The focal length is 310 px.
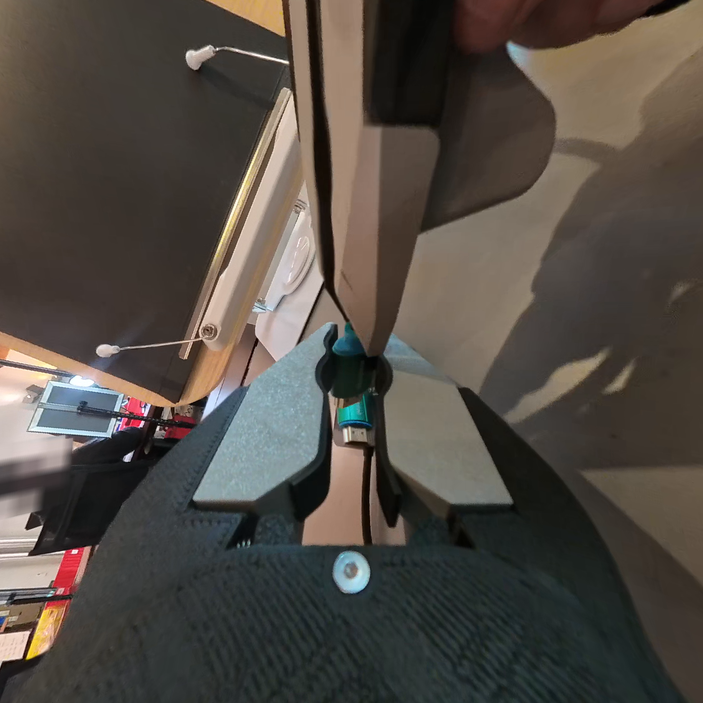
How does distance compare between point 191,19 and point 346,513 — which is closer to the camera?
point 346,513

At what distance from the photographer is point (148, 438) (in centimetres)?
193.2

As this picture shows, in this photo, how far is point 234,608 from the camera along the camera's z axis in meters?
0.045

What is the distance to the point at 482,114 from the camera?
0.072m

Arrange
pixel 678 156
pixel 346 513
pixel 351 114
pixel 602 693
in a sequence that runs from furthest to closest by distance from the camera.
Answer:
pixel 346 513, pixel 678 156, pixel 351 114, pixel 602 693

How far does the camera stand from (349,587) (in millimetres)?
51

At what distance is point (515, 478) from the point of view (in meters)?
0.068

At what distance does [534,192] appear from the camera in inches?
6.02

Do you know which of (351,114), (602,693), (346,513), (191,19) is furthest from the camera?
(191,19)

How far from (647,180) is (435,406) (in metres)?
0.121

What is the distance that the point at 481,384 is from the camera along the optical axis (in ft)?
0.474

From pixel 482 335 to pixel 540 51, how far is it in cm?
17.1

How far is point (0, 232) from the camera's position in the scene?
242mm

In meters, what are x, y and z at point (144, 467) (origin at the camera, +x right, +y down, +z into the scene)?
(-1.188, 0.672, 1.776)

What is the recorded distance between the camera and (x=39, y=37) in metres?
0.235

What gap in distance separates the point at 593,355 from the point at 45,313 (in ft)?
1.159

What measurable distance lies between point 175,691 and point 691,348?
143 millimetres

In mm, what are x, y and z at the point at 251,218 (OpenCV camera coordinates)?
(-71, -94, 222)

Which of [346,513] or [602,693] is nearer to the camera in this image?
[602,693]

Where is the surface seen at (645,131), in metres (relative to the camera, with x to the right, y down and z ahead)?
(0.115, -0.086, 0.121)

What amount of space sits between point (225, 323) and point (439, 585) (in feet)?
0.721

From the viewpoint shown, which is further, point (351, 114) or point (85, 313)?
point (85, 313)

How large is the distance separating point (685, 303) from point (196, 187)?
28.5 centimetres
